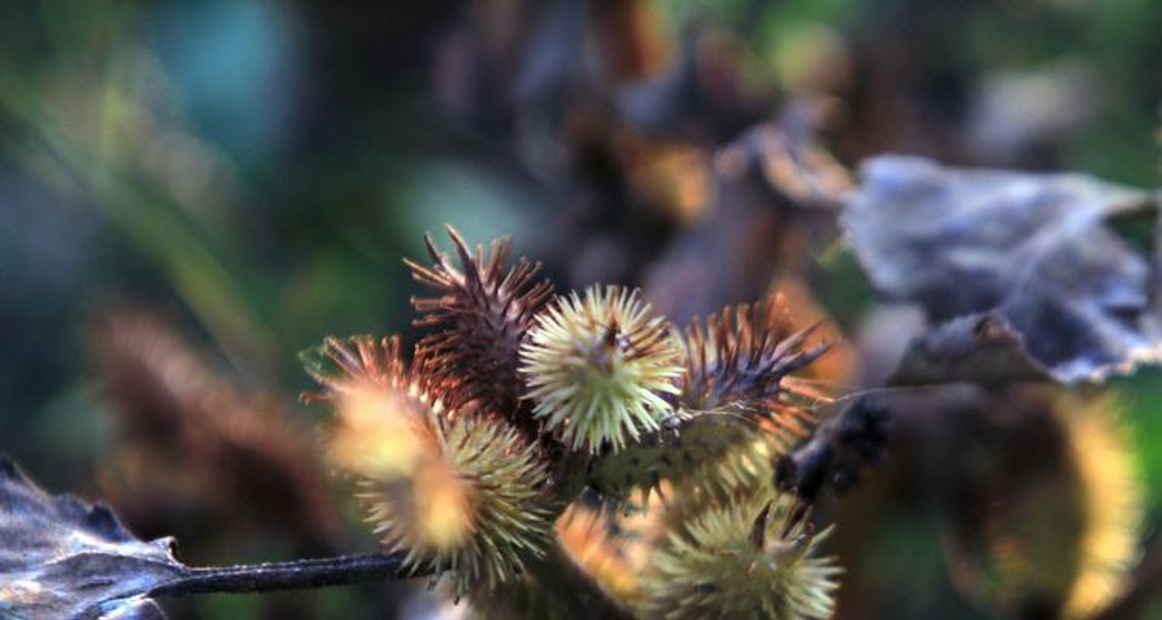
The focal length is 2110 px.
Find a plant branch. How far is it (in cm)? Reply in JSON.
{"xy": [288, 575], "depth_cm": 20.2}
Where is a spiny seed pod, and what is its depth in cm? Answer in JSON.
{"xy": [433, 470], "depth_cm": 19.3}
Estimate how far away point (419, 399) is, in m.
0.202
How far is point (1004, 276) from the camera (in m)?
0.272
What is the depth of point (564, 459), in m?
0.204
